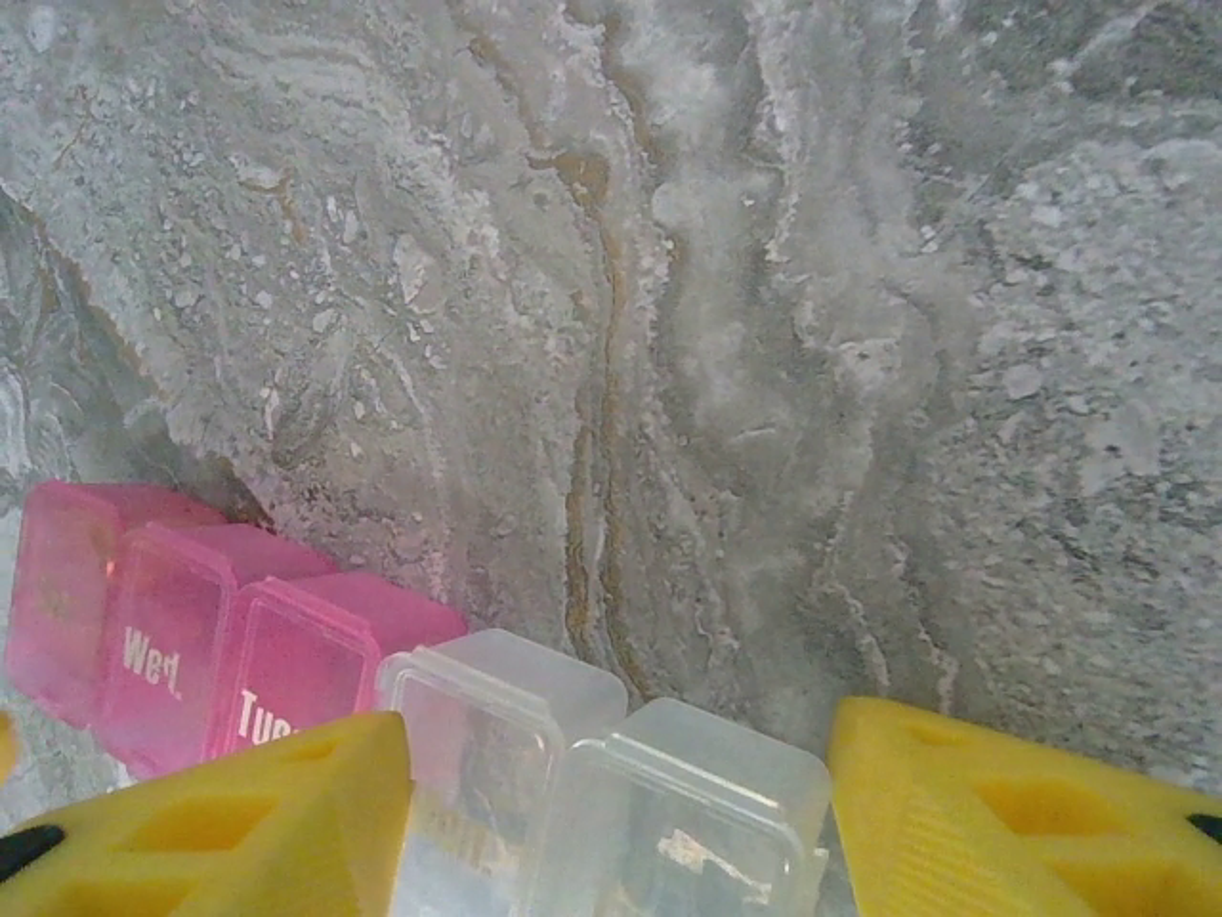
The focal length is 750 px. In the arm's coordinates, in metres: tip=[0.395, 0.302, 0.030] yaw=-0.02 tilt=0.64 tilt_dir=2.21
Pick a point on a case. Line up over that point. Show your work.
Case: pixel (575, 767)
Spot straight below the gripper: (622, 741)
Gap right in the image ~ -0.002 m
Gap up in the image ~ 0.000 m
Image right, in the arm's axes = (cos(yaw), sin(yaw)) = (cos(-0.02), sin(-0.02)) = (1.000, -0.020)
Image up, in the arm's axes = (-sin(yaw), cos(yaw)) = (0.020, 1.000)
Move = gap right * image right + gap up * image up = -0.002 * (1.000, -0.020) + 0.000 * (0.020, 1.000) = (-0.002, 0.000) m
New position = tip + move = (0.395, 0.302) + (-0.002, 0.000) = (0.393, 0.302) m
Length of the move = sqrt((-0.002)**2 + 0.000**2) = 0.002 m
Already lined up (within 0.02 m)? 0.002 < 0.02, so yes
